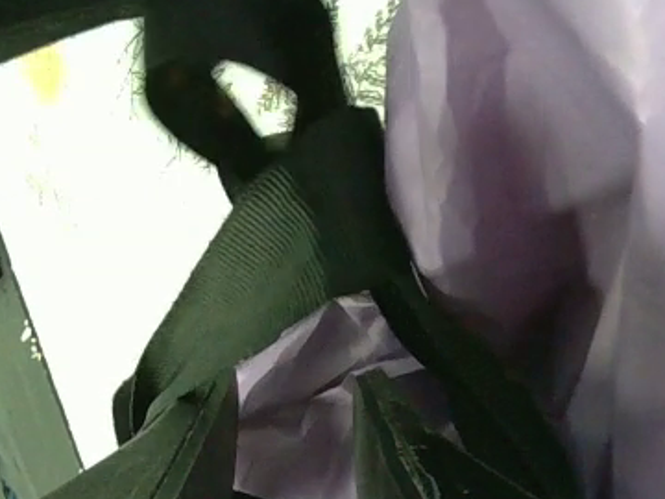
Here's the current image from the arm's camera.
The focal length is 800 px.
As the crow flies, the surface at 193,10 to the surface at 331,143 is 2.7 centimetres.
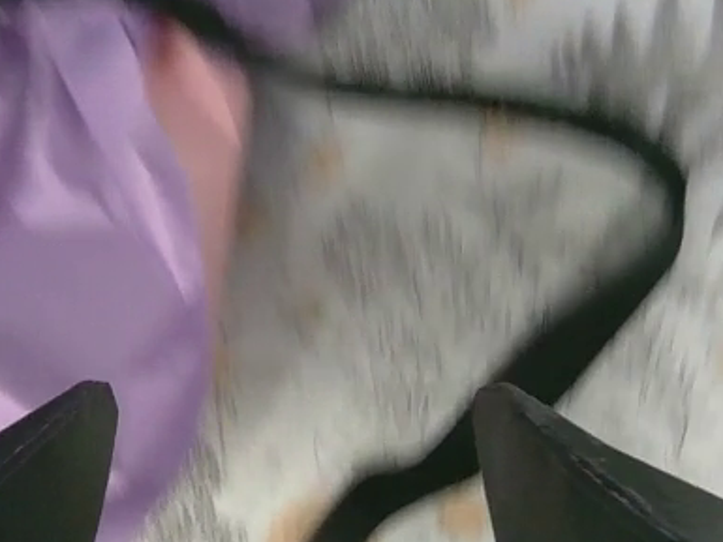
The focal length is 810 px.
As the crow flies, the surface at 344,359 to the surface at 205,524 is 8.2 centimetres.
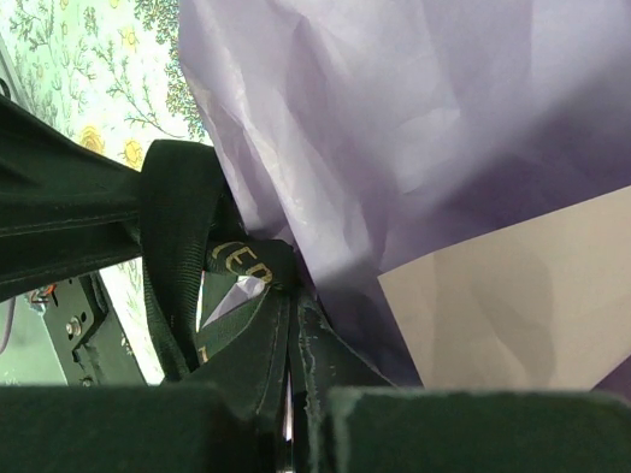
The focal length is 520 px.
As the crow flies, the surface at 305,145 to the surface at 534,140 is 4.7 centimetres.
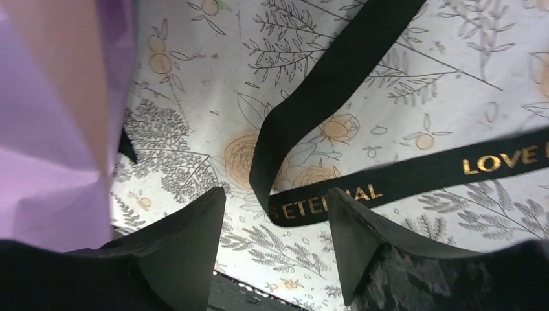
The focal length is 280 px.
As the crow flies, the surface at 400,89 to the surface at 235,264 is 17.1 centimetres.
